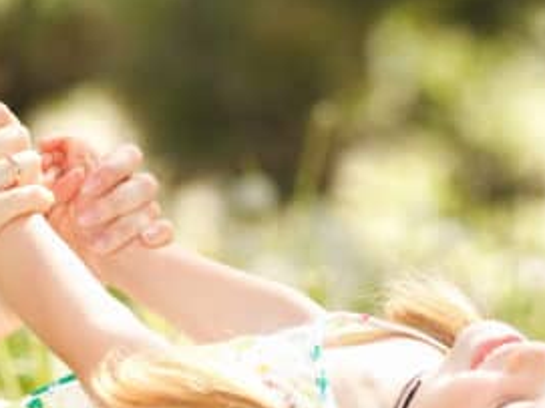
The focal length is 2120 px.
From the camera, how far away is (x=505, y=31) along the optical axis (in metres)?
6.39

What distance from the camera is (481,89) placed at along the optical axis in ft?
26.4

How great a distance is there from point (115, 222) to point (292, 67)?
16.2ft

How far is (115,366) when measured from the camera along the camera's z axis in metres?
1.96

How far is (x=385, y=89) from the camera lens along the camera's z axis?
26.0ft

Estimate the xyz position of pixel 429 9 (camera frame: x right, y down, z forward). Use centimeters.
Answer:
(48, -60, 649)

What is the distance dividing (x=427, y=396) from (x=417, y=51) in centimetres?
619

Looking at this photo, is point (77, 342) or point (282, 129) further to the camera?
point (282, 129)

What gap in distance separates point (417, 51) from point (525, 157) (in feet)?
1.90

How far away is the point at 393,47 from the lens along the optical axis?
796cm

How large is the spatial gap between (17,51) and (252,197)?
4.95 metres

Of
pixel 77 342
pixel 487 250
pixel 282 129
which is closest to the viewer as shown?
pixel 77 342

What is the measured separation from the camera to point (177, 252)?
7.57 feet

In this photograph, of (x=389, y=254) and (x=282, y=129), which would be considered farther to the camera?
(x=282, y=129)

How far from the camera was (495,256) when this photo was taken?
193 inches

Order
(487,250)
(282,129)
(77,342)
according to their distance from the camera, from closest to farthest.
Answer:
(77,342) → (487,250) → (282,129)

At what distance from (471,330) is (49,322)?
404 mm

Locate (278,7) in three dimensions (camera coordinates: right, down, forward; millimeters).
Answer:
(20, -642, 6919)

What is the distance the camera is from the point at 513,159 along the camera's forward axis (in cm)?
792

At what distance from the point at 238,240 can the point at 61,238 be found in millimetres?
2558

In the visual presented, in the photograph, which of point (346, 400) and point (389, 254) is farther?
point (389, 254)

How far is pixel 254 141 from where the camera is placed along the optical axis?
7.25m

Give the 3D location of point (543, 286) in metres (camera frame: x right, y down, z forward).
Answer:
(0.50, 0.15, 3.89)
